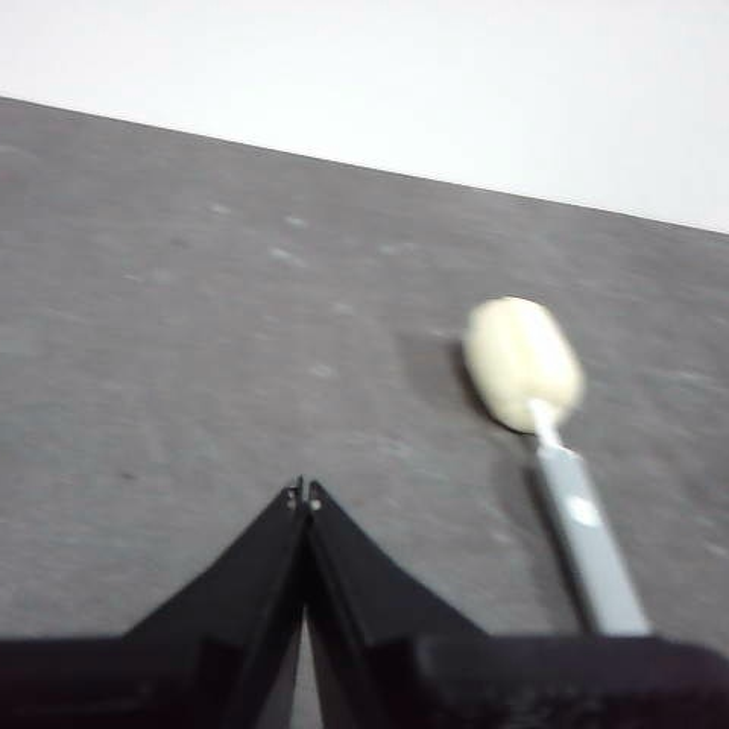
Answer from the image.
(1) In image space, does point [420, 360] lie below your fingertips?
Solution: no
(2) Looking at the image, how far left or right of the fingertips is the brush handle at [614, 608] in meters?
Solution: 0.122 m right
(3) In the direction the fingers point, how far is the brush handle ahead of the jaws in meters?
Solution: 0.106 m
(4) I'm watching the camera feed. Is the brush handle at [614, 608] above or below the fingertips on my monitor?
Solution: below
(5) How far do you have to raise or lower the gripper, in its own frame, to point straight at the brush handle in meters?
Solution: 0.112 m down
